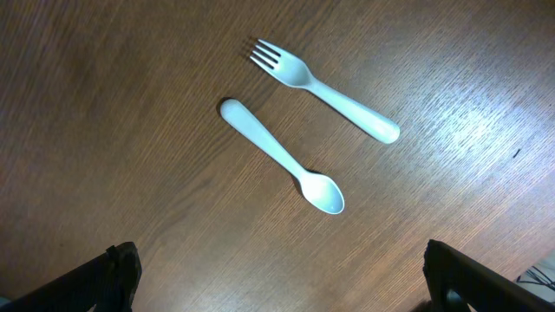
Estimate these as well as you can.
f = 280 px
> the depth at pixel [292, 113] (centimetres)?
About 27.0 centimetres from the camera.
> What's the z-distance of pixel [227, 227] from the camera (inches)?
Close to 12.3 inches.
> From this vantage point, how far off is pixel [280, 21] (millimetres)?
Approximately 242 millimetres.
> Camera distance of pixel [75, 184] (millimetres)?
Estimated at 292 millimetres.
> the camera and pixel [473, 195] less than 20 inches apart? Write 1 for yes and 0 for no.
1
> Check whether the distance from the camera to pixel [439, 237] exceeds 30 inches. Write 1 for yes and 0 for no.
0
